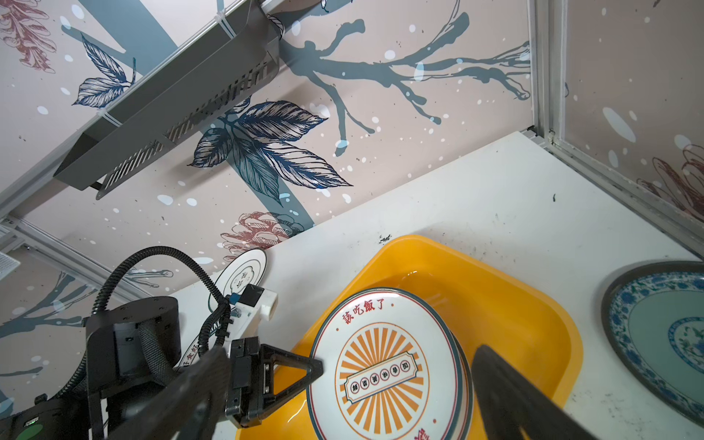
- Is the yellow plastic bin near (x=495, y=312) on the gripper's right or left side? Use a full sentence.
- In this image, the yellow plastic bin sits on the gripper's right.
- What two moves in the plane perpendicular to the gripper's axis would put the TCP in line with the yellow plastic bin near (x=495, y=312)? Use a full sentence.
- The in-plane displacement from the gripper axis to the yellow plastic bin near (x=495, y=312) amounts to 7.2 inches right and 6.0 inches down.
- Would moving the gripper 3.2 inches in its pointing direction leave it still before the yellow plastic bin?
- Yes
